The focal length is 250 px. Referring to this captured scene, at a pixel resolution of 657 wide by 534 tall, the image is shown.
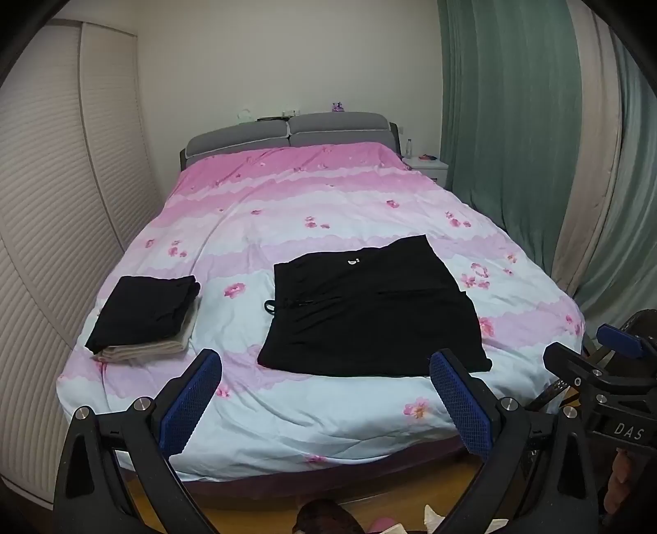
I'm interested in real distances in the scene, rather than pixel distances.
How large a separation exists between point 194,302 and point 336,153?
132.9 cm

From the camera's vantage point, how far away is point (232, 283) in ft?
2.31

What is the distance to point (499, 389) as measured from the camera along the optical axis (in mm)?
421

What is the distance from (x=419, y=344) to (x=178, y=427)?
1.729 feet

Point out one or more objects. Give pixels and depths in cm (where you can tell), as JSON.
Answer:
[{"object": "white nightstand", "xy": [427, 165], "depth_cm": 209.1}, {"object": "ribbed wardrobe", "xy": [49, 205]}, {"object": "grey headboard", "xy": [288, 136], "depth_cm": 180.3}]

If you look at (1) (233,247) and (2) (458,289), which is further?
(1) (233,247)

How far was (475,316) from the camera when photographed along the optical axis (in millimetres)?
566

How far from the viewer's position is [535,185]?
45.02 inches

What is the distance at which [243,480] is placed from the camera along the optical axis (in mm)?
390

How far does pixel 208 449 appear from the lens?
0.35 m

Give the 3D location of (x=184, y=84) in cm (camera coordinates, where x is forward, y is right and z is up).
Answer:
(146.8, -125.3, 173.0)

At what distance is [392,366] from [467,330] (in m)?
0.22

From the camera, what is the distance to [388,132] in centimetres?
186.2

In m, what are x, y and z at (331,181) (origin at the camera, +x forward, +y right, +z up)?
(1.234, 0.025, 0.506)

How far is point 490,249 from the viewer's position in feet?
2.58

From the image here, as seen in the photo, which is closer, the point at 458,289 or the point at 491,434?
the point at 491,434

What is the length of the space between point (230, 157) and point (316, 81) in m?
1.07

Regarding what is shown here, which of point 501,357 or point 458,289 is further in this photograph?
point 458,289
